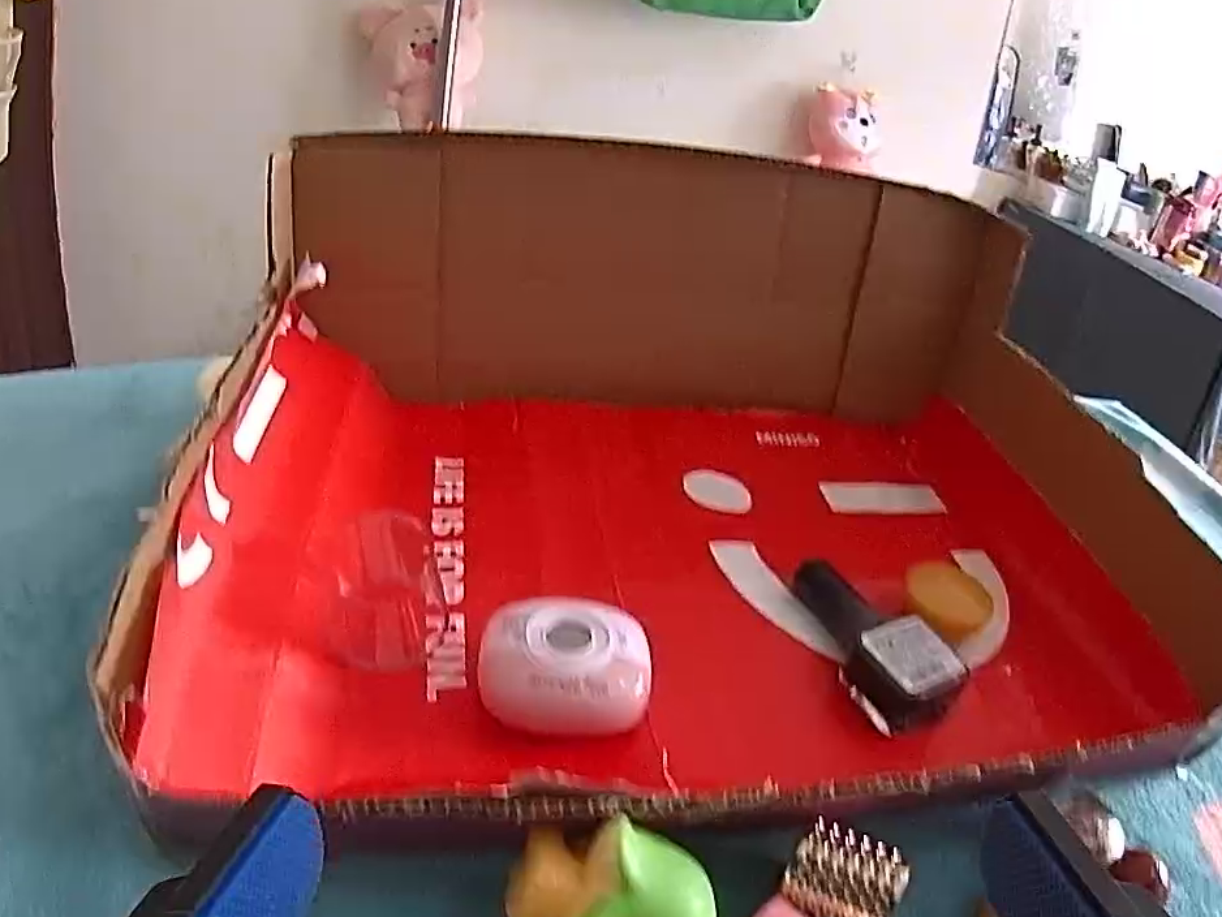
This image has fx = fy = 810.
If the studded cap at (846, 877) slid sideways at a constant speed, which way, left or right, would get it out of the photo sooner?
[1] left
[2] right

2

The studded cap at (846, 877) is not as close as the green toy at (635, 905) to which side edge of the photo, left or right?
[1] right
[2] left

2

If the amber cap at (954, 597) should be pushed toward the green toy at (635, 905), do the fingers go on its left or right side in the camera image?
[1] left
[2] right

2

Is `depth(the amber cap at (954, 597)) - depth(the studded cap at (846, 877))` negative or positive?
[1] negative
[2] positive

2

